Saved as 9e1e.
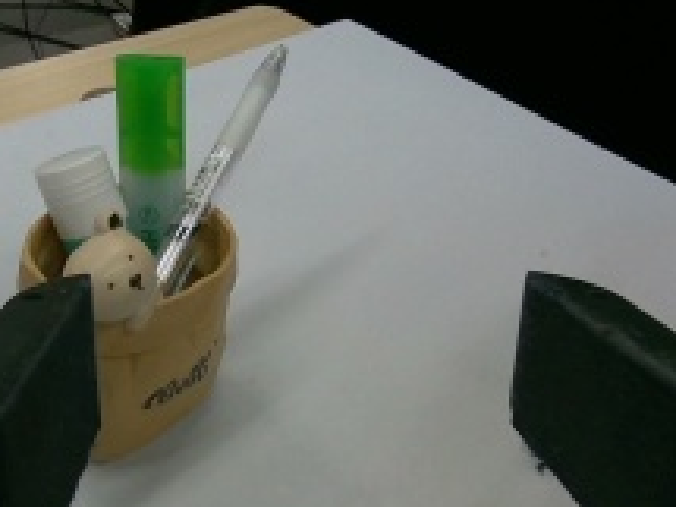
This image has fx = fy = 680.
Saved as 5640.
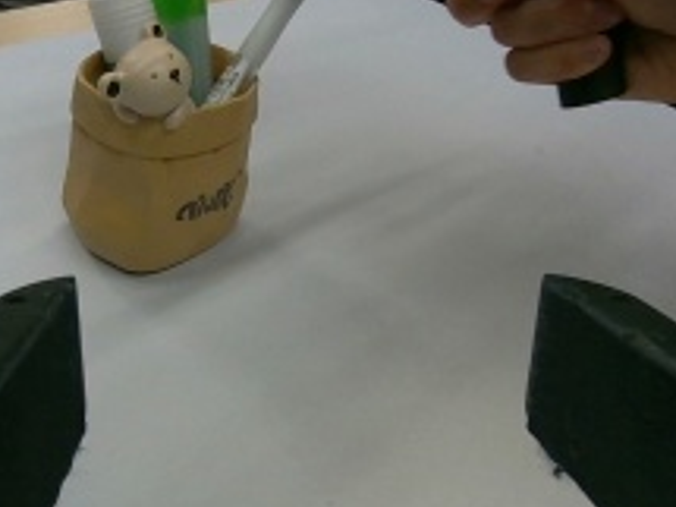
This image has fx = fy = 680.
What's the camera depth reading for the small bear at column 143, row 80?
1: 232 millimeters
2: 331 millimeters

1

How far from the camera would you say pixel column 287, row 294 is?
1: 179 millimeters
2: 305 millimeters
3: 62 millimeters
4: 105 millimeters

2

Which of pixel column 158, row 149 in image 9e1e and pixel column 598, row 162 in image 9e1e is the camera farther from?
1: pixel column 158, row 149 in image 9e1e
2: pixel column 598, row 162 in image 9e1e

2

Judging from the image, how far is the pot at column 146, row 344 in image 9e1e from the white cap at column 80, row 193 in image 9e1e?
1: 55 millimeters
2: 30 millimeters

1

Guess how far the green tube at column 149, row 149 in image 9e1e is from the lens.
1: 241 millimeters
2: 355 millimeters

1

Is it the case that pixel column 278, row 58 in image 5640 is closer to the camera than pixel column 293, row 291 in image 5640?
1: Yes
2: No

2

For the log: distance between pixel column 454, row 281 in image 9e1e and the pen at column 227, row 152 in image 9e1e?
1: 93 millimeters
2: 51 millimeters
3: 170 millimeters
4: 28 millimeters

3

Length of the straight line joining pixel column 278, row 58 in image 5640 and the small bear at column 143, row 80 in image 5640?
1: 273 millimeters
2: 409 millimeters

1

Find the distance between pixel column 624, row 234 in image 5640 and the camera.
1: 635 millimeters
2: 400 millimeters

2

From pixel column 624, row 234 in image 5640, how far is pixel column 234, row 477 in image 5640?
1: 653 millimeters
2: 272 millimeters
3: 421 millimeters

2

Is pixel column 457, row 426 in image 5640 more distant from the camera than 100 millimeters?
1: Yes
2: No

1

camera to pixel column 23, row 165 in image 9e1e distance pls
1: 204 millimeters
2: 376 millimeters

2

